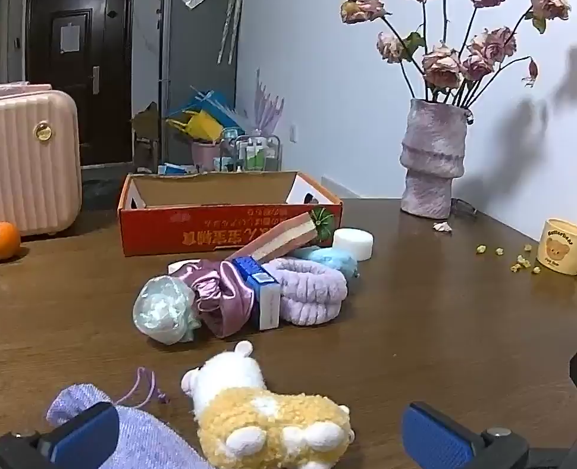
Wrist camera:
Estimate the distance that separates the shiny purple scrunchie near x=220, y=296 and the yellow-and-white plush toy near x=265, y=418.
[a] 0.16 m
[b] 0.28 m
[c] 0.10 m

a

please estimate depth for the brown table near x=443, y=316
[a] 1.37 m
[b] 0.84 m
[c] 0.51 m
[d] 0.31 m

c

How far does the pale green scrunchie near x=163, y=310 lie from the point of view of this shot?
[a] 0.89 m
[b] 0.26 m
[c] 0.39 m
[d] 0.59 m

c

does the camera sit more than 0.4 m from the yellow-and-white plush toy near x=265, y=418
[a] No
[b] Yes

a

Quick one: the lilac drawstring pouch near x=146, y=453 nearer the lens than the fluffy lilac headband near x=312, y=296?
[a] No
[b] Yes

b

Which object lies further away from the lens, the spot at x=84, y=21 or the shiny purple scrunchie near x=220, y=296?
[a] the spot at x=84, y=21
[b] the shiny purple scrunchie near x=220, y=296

a

